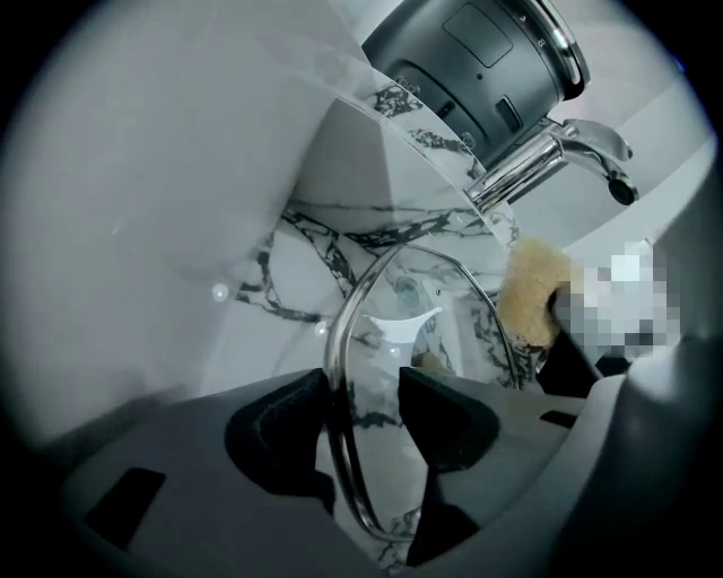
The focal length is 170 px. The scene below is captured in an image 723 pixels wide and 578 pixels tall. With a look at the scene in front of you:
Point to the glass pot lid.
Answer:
[420,303]

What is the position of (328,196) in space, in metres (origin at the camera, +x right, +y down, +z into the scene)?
(-0.036, -0.103, 0.179)

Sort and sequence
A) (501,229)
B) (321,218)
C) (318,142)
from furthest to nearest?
(501,229)
(321,218)
(318,142)

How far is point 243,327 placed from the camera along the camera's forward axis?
4.66 inches

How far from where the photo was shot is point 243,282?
13.2cm

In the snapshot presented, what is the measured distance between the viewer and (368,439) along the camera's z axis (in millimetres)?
130

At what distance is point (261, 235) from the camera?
141 mm

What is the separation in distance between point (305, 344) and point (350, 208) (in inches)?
6.11

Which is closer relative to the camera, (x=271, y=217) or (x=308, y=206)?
(x=271, y=217)

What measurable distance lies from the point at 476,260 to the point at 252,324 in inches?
11.36

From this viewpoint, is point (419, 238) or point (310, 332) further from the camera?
point (419, 238)

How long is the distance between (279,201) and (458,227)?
201 millimetres

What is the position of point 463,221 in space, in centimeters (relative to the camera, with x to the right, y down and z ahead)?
(12.3, -7.8, 17.7)

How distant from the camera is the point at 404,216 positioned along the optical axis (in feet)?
0.615

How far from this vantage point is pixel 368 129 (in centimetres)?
11.5

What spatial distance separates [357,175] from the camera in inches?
6.06

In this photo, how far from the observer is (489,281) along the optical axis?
25.5 centimetres

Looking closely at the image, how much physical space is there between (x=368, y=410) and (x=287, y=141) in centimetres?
22.0
